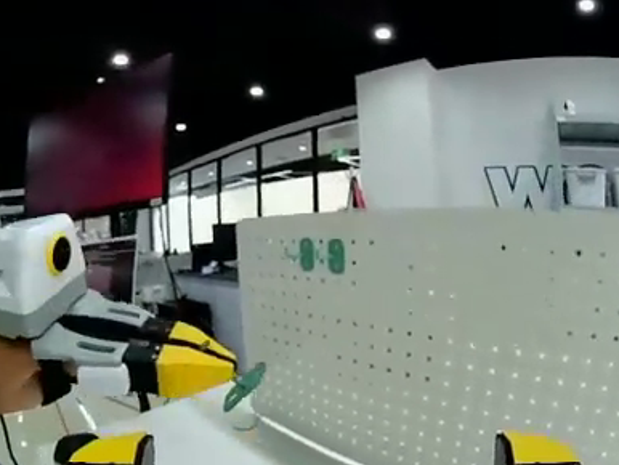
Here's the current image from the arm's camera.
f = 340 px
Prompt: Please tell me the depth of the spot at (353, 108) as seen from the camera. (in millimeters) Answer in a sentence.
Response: The spot at (353, 108) lies at roughly 3801 millimeters from the camera.

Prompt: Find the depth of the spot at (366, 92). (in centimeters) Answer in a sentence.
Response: In camera coordinates, the spot at (366, 92) has a depth of 290.1 centimeters.

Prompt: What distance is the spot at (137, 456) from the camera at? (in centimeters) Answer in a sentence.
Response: The spot at (137, 456) sits 7.7 centimeters from the camera.

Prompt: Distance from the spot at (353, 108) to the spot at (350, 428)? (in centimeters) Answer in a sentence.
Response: A string stretched from the spot at (350, 428) to the spot at (353, 108) would measure 383.8 centimeters.

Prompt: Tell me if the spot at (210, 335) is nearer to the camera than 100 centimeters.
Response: no

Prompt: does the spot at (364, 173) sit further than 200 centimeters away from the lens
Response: yes

